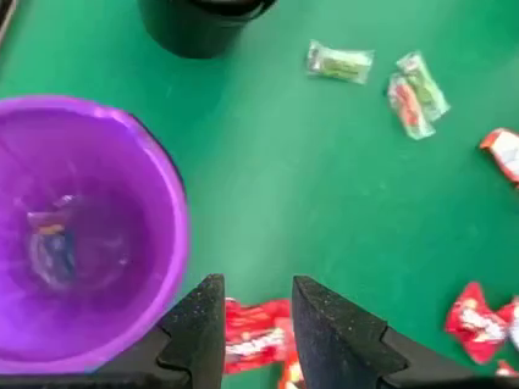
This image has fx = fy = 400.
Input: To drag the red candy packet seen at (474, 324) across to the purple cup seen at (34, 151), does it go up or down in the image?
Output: Up.
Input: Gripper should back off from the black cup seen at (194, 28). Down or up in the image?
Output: Down.
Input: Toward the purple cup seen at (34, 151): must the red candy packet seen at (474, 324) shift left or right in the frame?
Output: Left.
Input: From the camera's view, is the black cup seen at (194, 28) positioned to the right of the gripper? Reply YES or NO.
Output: NO.
